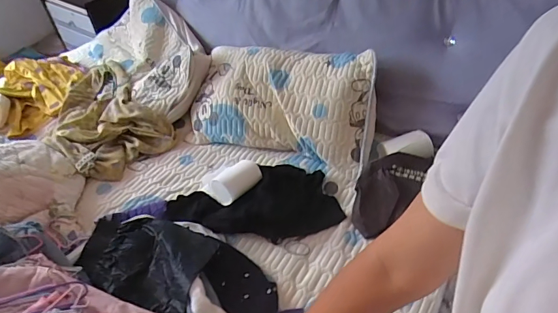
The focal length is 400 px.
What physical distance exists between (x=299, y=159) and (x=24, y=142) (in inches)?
33.17

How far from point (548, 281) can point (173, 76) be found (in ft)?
4.382

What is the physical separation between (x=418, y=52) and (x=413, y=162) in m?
0.327

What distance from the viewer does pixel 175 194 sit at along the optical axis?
1.206 m

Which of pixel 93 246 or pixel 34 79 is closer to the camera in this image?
pixel 93 246

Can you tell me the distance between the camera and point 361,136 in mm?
1188

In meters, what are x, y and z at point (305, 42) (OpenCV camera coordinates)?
(0.089, -0.387, 1.348)

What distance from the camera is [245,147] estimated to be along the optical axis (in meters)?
1.310

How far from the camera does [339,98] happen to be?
1175mm

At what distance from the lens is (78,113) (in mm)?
1391

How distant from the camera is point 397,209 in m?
1.053

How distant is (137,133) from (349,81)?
716 mm

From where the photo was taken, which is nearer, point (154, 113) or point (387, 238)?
point (387, 238)

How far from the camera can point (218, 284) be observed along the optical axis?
967 mm

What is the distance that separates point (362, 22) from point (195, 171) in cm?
71.5

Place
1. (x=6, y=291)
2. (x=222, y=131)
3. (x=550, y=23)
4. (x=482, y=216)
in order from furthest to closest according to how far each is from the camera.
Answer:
(x=222, y=131) > (x=6, y=291) > (x=482, y=216) > (x=550, y=23)

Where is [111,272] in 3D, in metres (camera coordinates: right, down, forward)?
(-0.408, 0.284, 0.974)

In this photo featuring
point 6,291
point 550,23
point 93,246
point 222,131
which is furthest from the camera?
point 222,131

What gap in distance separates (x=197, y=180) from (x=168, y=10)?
2.608 feet

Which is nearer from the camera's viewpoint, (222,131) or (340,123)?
(340,123)

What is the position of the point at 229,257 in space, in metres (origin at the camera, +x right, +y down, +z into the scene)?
(-0.127, 0.259, 1.020)

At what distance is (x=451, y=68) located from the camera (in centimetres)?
115.0

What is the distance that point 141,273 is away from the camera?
995mm
